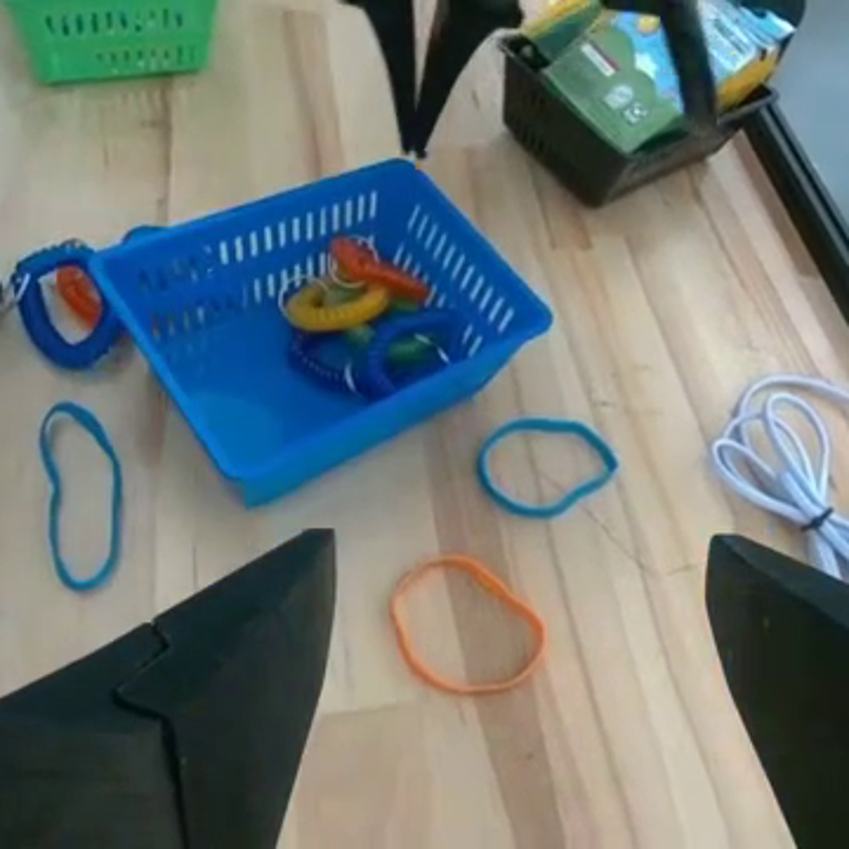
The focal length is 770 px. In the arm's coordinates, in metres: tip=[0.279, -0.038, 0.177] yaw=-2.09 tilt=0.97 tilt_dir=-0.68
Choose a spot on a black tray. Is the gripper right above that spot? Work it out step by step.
Black tray: at (626, 95)
Where the gripper would land: (373, 786)
Offset right in the picture ≈ 0.106 m
Offset up in the picture ≈ 0.340 m
Picture right, in the arm's axes = (cos(yaw), sin(yaw)) = (cos(-2.09), sin(-2.09)) = (-0.496, -0.868)
Picture up, in the arm's axes = (-sin(yaw), cos(yaw)) = (0.868, -0.496)
Move = offset right * picture right + offset up * picture up = 0.106 * (-0.496, -0.868) + 0.340 * (0.868, -0.496) = (0.243, -0.261) m
New position = tip + move = (0.279, -0.038) + (0.243, -0.261) = (0.522, -0.299) m
Distance to move = sqrt(0.243^2 + (-0.261)^2) = 0.357 m
Lined up (within 0.02 m)? 0.357 >= 0.02, so no
